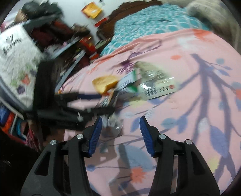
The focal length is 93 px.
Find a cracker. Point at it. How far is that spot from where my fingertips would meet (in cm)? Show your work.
Where the fingertips would meet: at (121, 122), depth ≈ 12.9 cm
Cracker: at (105, 84), depth ≈ 27.0 cm
Forward = object depth − fingertip depth = 27.0 − 12.9 = 14.1 cm
Right of the fingertips ≈ -4.4 cm
Down from the fingertips ≈ -7.3 cm
Straight-line distance = √(forward² + right² + down²) = √(14.1² + (-4.4)² + (-7.3)²) = 16.5 cm
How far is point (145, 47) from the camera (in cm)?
33.8
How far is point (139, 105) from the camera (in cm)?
17.1
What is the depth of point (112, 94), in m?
0.19
